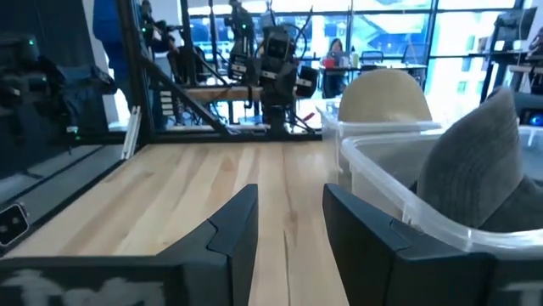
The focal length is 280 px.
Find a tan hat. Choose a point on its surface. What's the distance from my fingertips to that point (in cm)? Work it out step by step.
Where the fingertips would meet: pixel (296, 201), depth ≈ 10.9 cm
Tan hat: pixel (383, 98), depth ≈ 43.7 cm
Ahead = object depth - fingertip depth = 43.7 - 10.9 = 32.8 cm
Right of the fingertips ≈ 17.0 cm
Down from the fingertips ≈ -10.7 cm
Distance = √(ahead² + right² + down²) = √(32.8² + 17.0² + (-10.7)²) = 38.5 cm
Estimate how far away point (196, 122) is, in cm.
83.5
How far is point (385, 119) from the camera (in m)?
0.429
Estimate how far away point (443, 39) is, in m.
3.909
